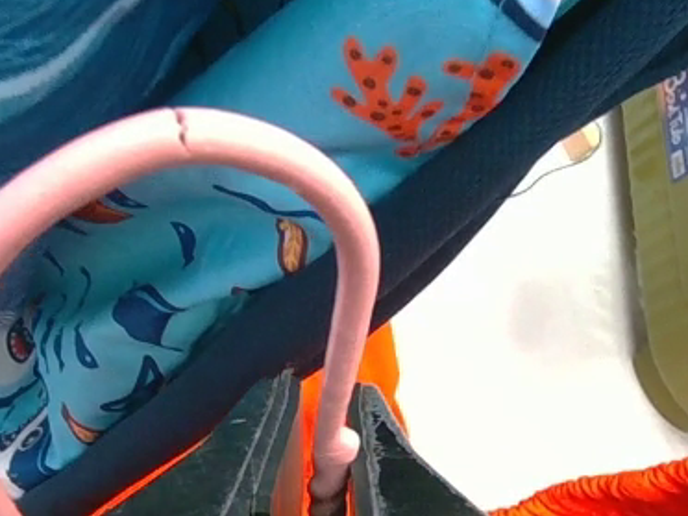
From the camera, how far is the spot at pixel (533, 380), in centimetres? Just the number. 51.2
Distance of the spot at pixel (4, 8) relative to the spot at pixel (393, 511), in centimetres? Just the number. 6.9
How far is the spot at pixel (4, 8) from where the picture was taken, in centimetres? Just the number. 9.0
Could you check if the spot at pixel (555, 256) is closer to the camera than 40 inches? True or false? True.
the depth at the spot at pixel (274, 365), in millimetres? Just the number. 199
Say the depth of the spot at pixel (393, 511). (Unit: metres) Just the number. 0.082
